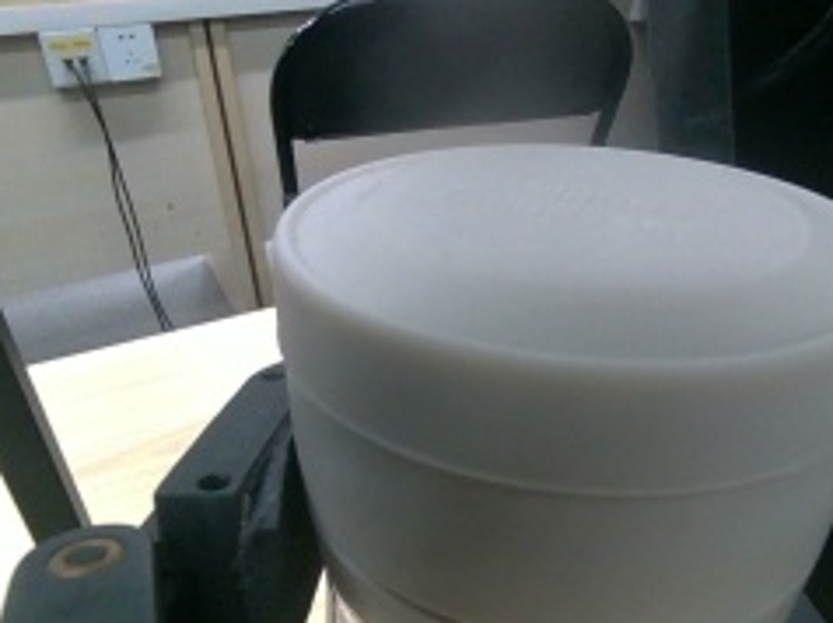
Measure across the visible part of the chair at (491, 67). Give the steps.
Actual size ≈ 46.8 cm
Edges: (270, 107), (628, 43)
Size in the image = sqrt((628 - 270)^2 + (107 - 43)^2) = 364 px
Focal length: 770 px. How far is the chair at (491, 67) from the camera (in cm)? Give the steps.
Distance = focal length * actual size / size in the image = 770 * 46.8 / 364 = 99.0 cm
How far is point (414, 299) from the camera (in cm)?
5.7
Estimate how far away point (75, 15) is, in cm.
125.6
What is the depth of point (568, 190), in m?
0.079
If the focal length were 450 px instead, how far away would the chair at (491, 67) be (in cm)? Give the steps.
Distance = focal length * actual size / size in the image = 450 * 46.8 / 364 = 57.9 cm
